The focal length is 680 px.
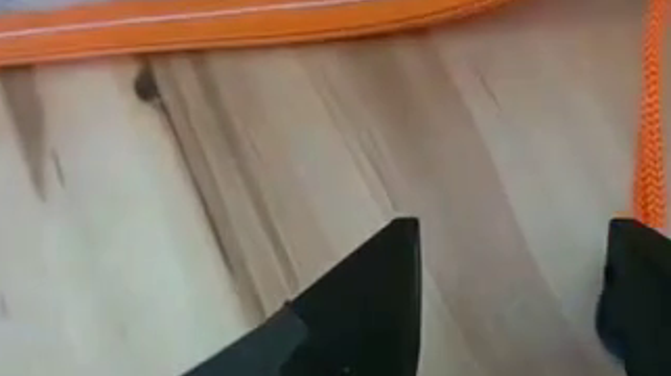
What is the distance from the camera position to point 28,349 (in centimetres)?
15.3

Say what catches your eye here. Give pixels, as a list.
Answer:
- orange zipper cord (651, 92)

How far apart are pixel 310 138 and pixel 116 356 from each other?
57 mm

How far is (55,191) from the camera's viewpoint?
0.540 feet

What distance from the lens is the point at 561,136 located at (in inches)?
5.08

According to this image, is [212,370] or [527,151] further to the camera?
[527,151]

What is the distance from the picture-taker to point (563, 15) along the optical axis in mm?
137

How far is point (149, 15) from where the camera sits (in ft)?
0.548

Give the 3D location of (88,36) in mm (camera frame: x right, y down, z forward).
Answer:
(-57, -36, 171)

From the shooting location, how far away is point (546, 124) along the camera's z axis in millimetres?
131

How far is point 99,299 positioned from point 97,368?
14 mm

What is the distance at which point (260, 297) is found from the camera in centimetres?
14.0

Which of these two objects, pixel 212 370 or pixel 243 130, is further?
pixel 243 130

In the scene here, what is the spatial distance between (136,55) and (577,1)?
0.340 ft

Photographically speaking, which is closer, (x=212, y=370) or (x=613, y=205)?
(x=212, y=370)

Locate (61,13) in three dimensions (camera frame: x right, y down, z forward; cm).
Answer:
(-6.6, -4.3, 17.8)

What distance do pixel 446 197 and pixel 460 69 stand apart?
0.093 feet

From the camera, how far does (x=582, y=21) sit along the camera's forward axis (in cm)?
13.5
